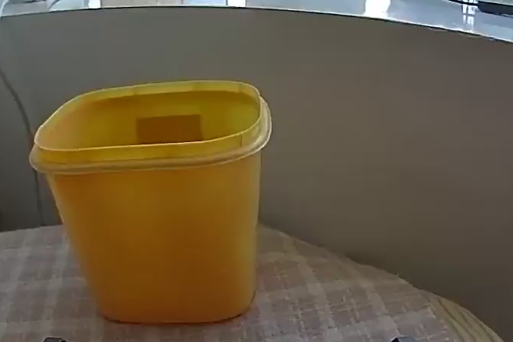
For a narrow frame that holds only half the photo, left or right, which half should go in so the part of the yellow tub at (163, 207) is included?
Left
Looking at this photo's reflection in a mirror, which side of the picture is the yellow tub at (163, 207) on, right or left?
Right
